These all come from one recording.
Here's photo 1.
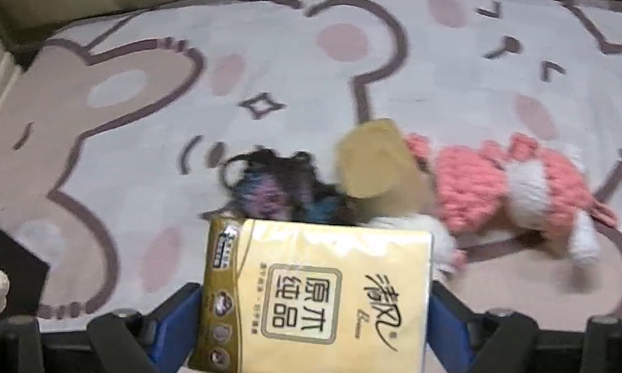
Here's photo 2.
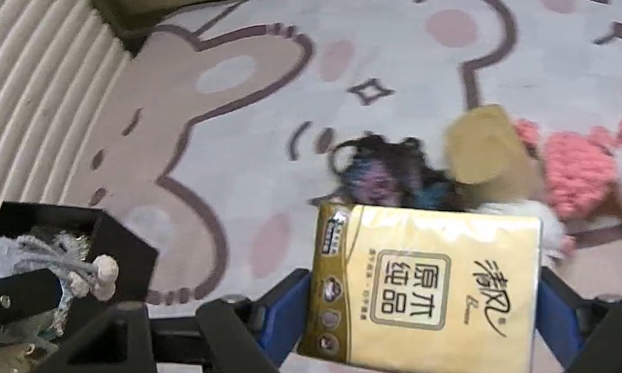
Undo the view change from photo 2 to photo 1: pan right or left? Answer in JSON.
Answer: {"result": "left"}
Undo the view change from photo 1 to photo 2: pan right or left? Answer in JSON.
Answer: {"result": "right"}
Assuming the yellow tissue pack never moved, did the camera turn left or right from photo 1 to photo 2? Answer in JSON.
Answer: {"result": "left"}
